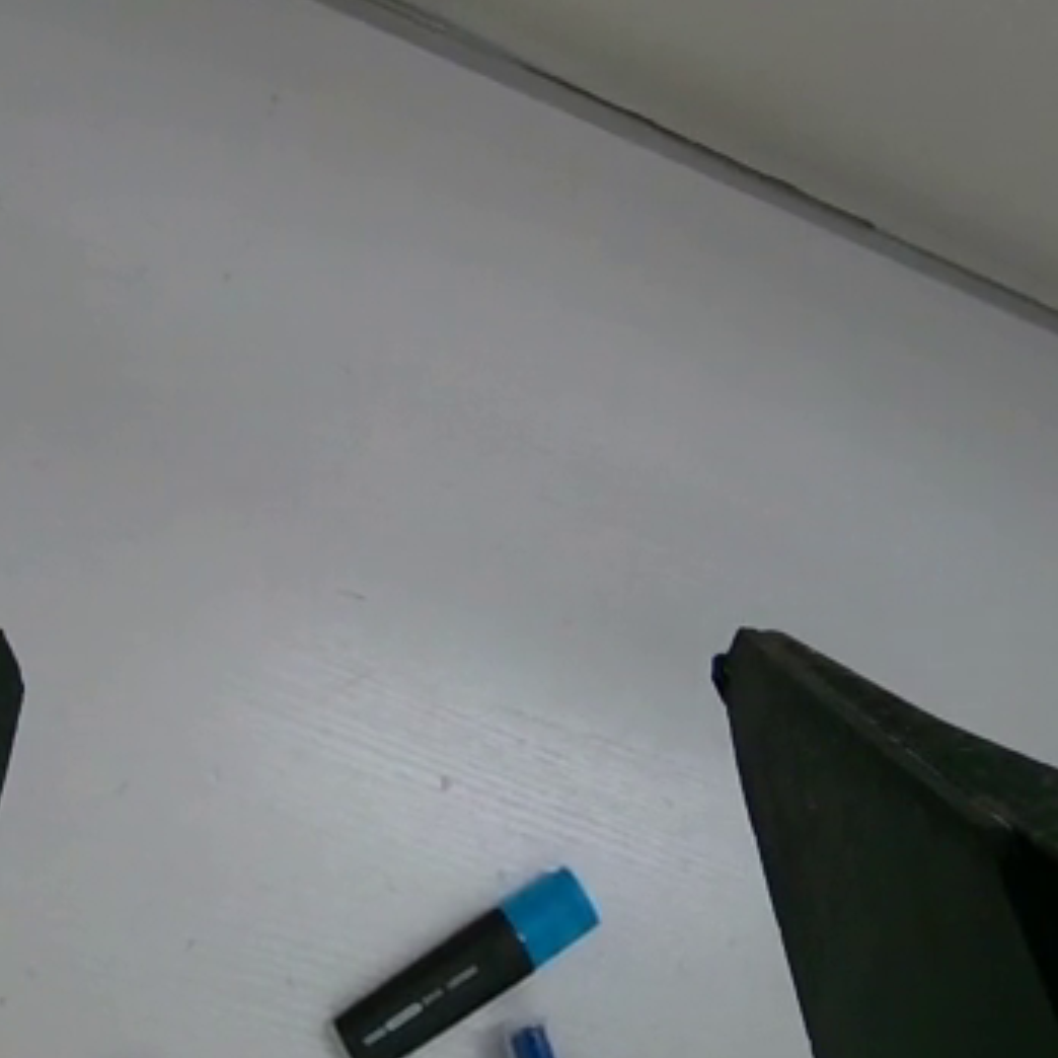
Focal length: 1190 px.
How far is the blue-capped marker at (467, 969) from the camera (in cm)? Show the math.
Real size ≈ 10.5 cm
Endpoints: (348, 1050), (586, 891)
Size in the image = sqrt((586 - 348)^2 + (1050 - 891)^2) = 286 px
Depth = focal length * real size / size in the image = 1190 * 10.5 / 286 = 43.7 cm
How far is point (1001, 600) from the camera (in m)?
0.568
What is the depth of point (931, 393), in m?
0.597
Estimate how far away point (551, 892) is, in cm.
44.8
